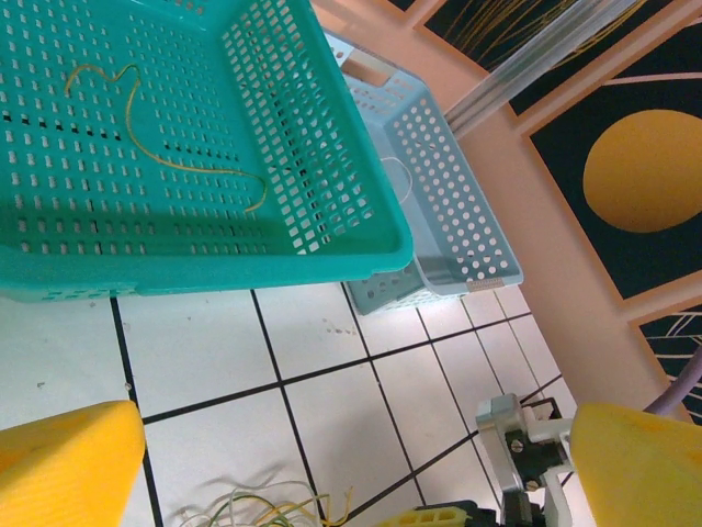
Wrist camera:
(1) Which is nearer in depth, point (x=490, y=198) or point (x=676, y=213)?
Solution: point (x=676, y=213)
(2) How far away does point (x=443, y=230) sit from the point where this was shot?
Solution: approx. 55.2 cm
(3) Which is at less depth: point (x=117, y=97) or point (x=606, y=301)?
Solution: point (x=117, y=97)
(4) Is distance camera to point (x=296, y=354) smaller than 50 cm? Write 1 for yes and 0 for no.
Solution: 1
(5) Report the depth value at point (x=71, y=83).
Solution: approx. 30.3 cm
